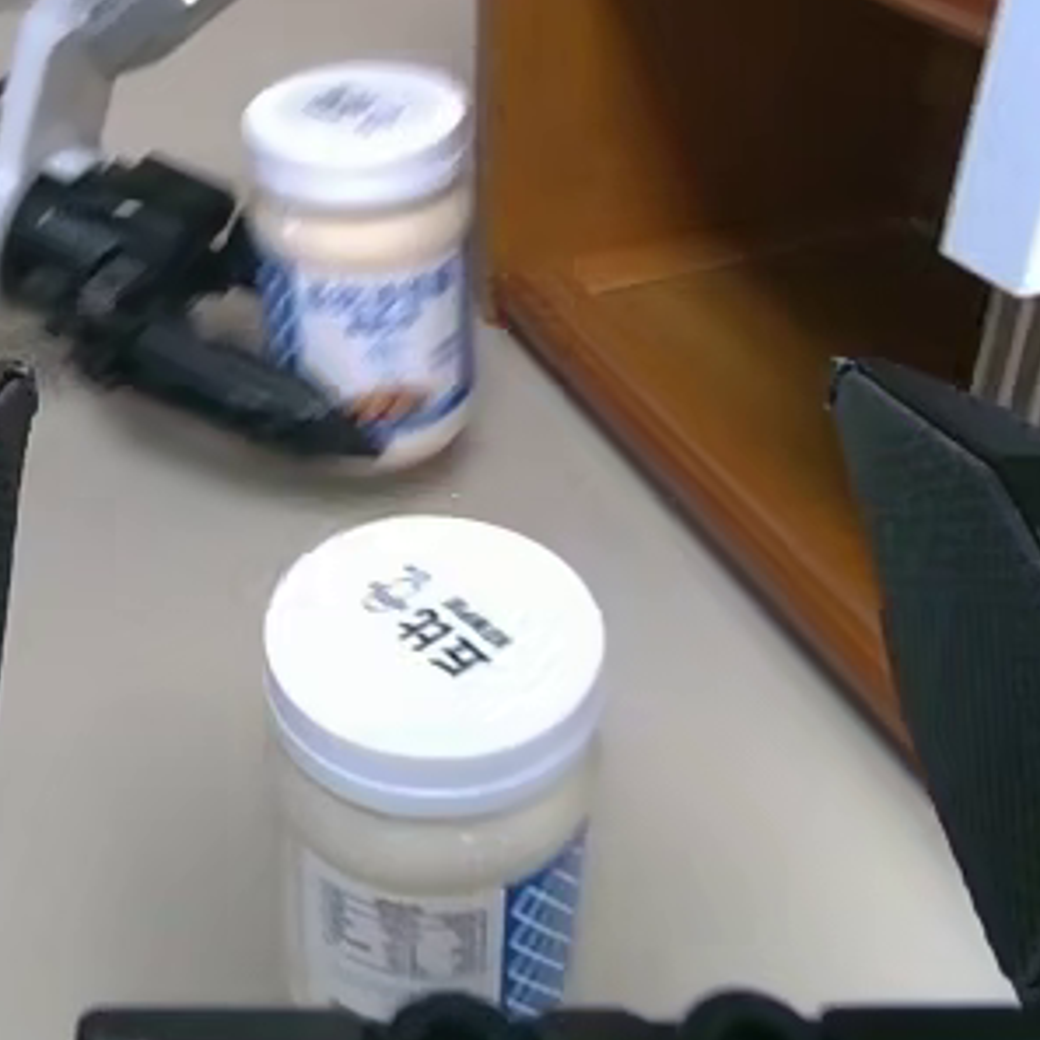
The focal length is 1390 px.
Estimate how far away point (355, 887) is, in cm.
21.3
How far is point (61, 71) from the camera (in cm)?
35.5
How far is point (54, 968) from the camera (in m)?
0.276
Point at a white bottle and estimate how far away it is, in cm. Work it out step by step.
Position in the image: (428, 642)
Opposite edges: (274, 768), (590, 768)
Size in pixels = 590 - 274 = 316 px
Physical size ≈ 4.8 cm
Distance from the camera = focal length * physical size / size in pixels = 1390 * 4.8 / 316 = 21.1 cm
